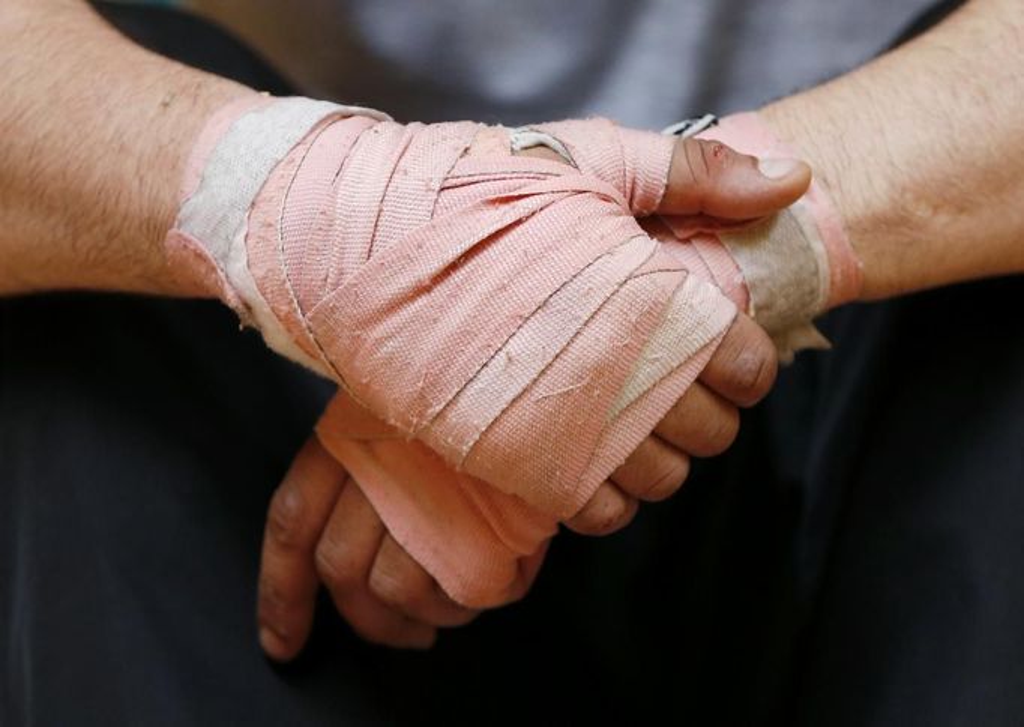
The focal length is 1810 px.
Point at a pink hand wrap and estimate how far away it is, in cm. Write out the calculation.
Location: (452, 311)
Edges: (209, 131), (637, 442)
Apparent size = √((637 − 209)² + (442 − 131)²) = 529 px
Real size ≈ 18.0 cm
Distance = focal length × real size ÷ apparent size = 1810 × 18.0 ÷ 529 = 61.6 cm
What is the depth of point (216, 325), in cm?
74.0
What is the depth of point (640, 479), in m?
0.644
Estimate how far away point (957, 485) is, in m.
0.681
